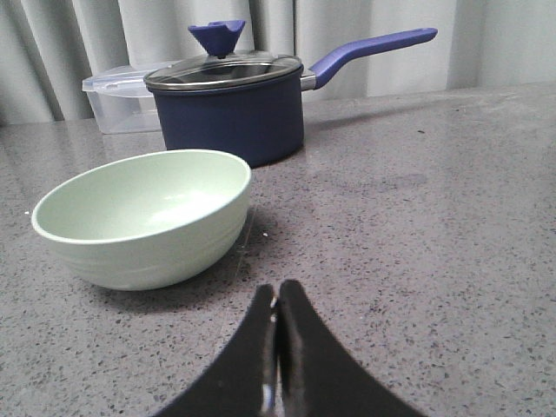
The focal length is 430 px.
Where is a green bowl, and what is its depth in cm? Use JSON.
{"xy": [143, 216], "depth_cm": 33.3}
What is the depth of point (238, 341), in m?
0.08
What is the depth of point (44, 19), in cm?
66.9
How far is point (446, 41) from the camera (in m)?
0.62
